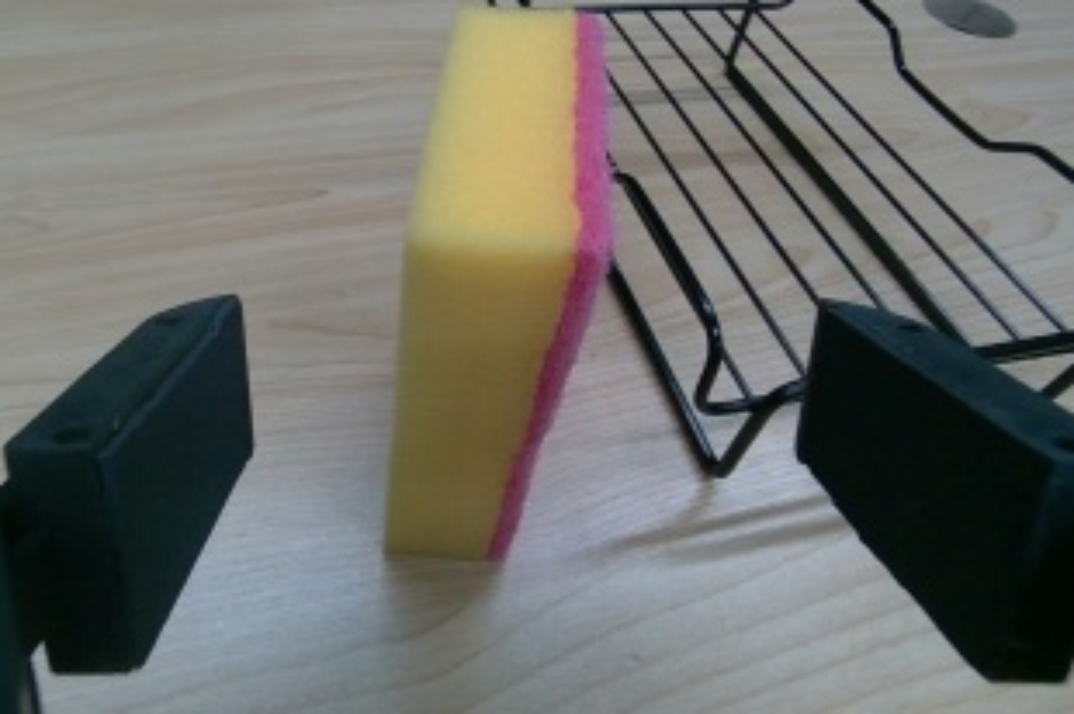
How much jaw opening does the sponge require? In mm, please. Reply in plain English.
Around 29 millimetres across.
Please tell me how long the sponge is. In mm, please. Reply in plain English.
Maybe 124 millimetres.
